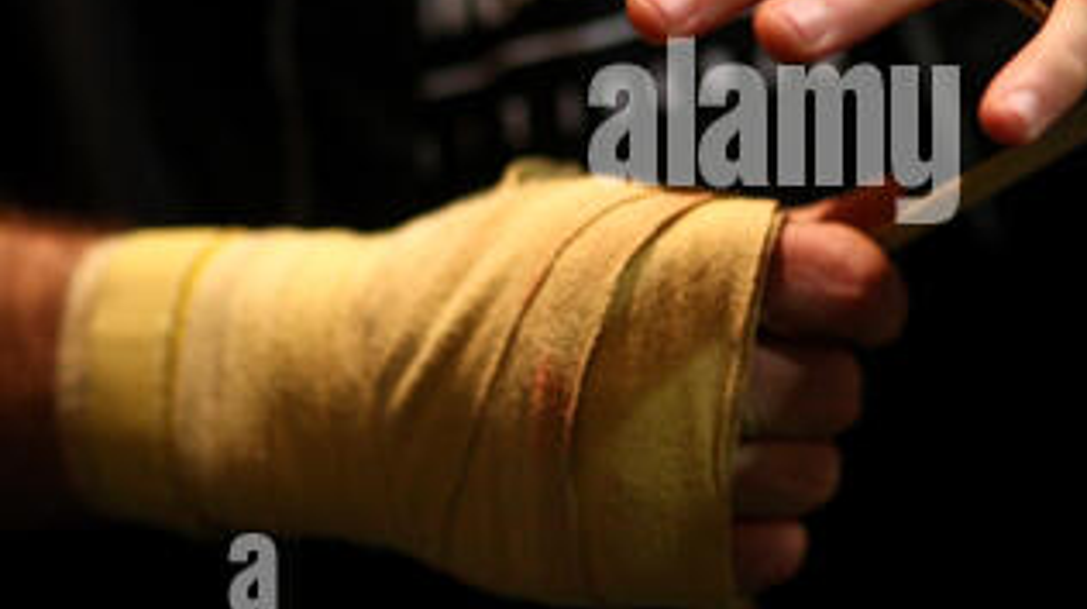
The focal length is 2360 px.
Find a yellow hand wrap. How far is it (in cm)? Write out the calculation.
Location: (438, 387)
Endpoints: (60, 380), (741, 387)
Size in pixels = √((741 - 60)² + (387 - 380)²) = 681 px
Actual size ≈ 15.0 cm
Depth = focal length · actual size / size in pixels = 2360 · 15.0 / 681 = 52.0 cm
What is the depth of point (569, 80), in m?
0.585
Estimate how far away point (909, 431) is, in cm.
63.8
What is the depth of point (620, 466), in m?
0.501
